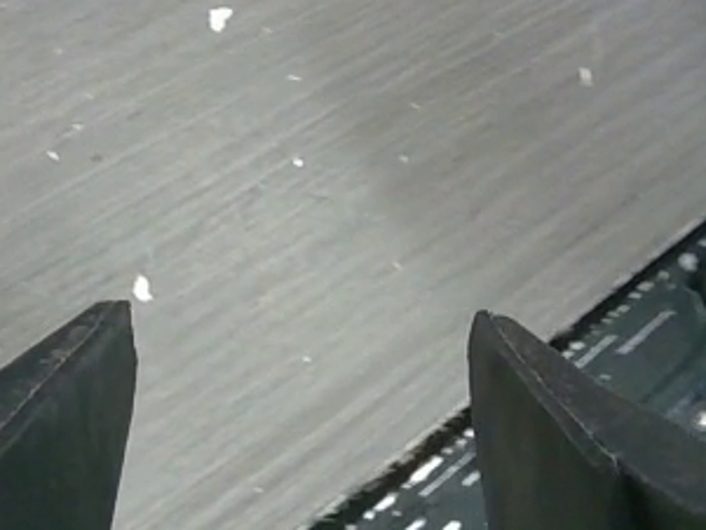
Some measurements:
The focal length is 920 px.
**Question:** Check whether the distance from the camera to point 209,341 is below 16 centimeters. Answer in JSON.
**Answer:** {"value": false}

**Question:** How far does the camera sit from point 618,212, in centimetres? Answer in JSON.
**Answer:** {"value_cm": 44.7}

**Question:** Would point 397,409 be more than 30 centimeters from the camera in this shot? Answer in JSON.
**Answer:** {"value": true}

**Question:** Is it the case that point 36,29 is closer to the camera than point 357,120? Answer in JSON.
**Answer:** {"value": true}

